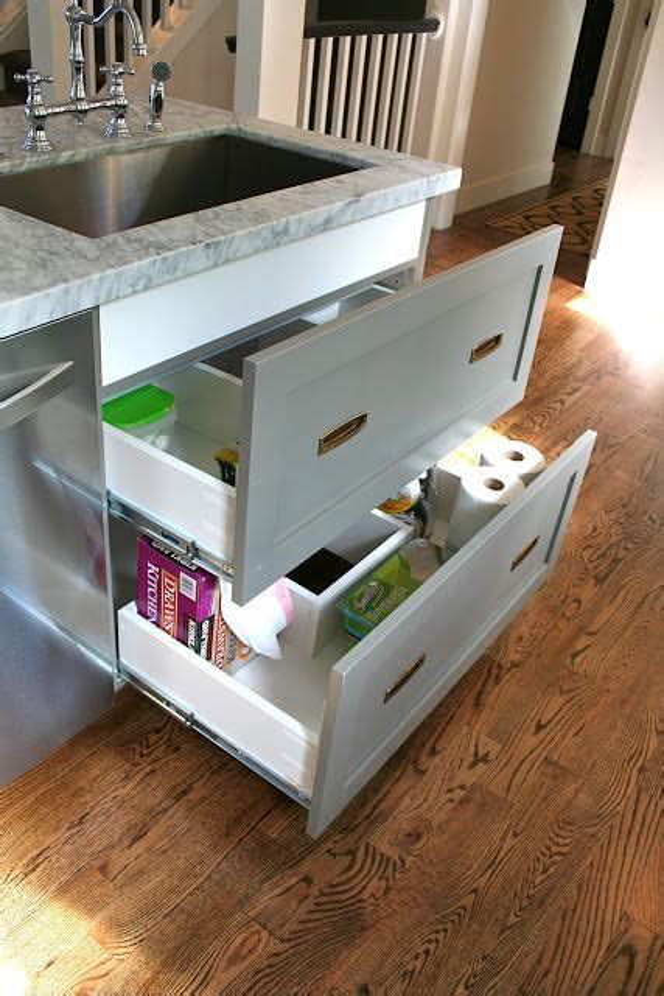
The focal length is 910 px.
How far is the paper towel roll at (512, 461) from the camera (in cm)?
181.9
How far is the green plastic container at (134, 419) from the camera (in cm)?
145.3
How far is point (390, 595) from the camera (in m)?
1.49
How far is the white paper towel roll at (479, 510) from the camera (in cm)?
169.1
